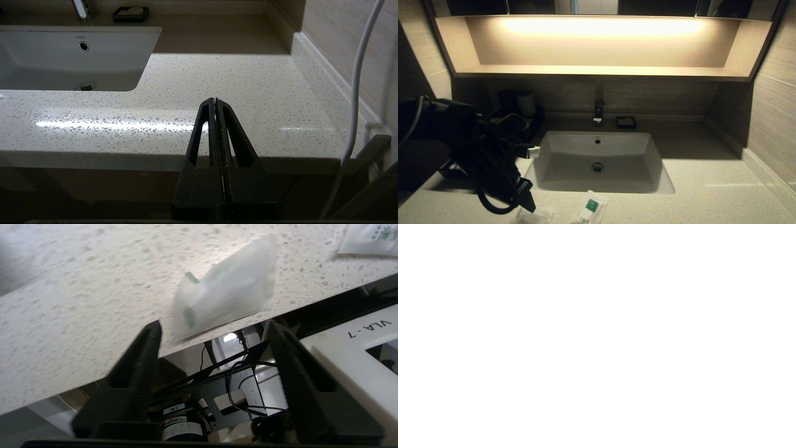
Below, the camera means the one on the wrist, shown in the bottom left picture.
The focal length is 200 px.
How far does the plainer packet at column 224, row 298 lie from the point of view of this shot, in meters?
Approximately 0.172m

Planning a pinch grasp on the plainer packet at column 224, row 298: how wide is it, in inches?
Approximately 2.1in

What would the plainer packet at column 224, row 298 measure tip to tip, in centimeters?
Approximately 9.5cm

